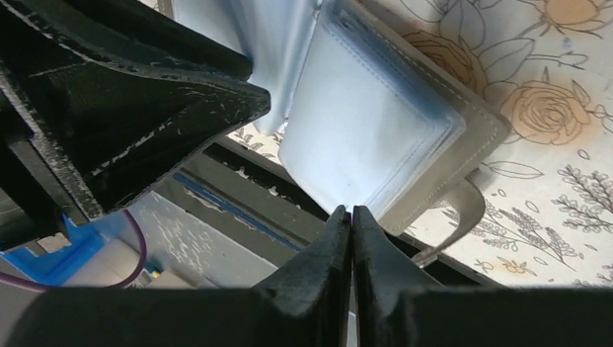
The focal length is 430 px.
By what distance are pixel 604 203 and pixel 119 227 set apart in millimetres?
660

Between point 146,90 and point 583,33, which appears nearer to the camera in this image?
point 583,33

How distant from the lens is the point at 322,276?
0.086m

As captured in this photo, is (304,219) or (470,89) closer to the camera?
(470,89)

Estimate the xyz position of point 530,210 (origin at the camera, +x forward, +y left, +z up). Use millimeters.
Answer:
(169, -93, -15)

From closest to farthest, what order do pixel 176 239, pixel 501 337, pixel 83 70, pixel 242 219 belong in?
pixel 501 337
pixel 83 70
pixel 242 219
pixel 176 239

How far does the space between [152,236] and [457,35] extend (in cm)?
54.3

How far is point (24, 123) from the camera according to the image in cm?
12.1

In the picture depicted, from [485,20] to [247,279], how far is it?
1.348ft

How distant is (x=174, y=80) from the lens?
0.147 metres

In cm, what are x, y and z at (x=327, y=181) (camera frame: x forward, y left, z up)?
(20.2, -1.0, -0.4)

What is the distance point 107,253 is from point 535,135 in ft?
2.491

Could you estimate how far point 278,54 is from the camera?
17.6cm

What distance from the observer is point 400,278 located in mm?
83

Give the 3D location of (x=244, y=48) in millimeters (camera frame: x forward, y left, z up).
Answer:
(189, 27, 55)

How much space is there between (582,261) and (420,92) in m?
0.110

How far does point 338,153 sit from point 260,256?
23.7 cm

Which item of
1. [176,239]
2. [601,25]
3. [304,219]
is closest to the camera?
[601,25]

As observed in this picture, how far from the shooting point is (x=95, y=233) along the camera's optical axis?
0.798 meters

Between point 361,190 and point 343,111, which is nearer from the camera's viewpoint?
point 343,111

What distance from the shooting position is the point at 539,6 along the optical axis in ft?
0.369

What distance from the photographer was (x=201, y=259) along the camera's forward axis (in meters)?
0.534

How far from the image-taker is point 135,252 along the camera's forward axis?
2.480ft
